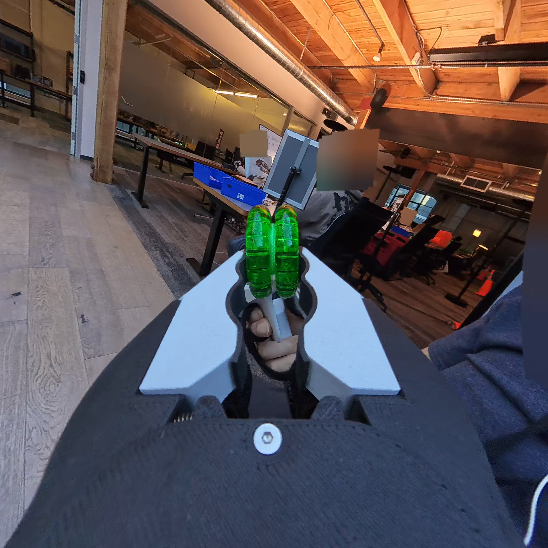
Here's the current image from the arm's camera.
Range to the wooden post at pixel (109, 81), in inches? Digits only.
104.9
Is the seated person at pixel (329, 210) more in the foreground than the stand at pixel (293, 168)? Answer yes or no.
no
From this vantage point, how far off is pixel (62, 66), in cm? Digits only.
439.6
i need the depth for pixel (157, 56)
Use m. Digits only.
3.835
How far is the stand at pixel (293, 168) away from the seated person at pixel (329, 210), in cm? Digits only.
44.3
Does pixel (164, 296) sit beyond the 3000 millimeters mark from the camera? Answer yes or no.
no
